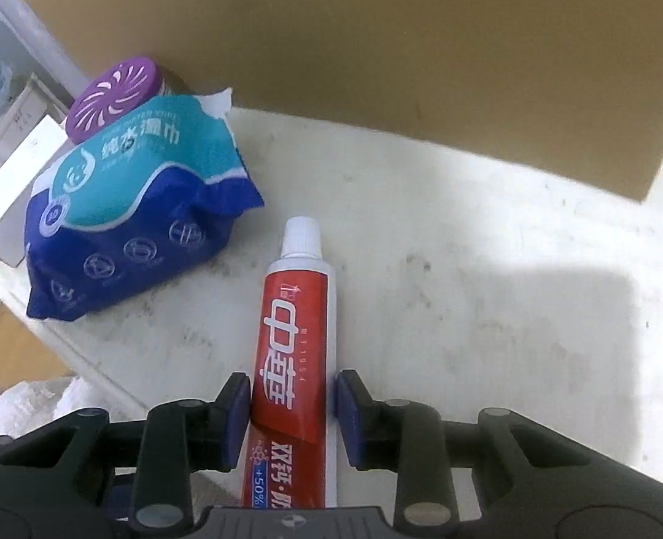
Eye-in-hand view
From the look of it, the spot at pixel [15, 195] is 9.6 in from the camera.
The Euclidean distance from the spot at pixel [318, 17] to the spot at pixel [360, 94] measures 1.8 in.
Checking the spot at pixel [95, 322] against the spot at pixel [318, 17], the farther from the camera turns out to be the spot at pixel [95, 322].
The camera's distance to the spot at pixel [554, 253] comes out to 6.9 in.
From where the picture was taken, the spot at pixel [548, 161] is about 7.2 in away.
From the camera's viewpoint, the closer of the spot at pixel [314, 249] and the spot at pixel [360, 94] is the spot at pixel [314, 249].
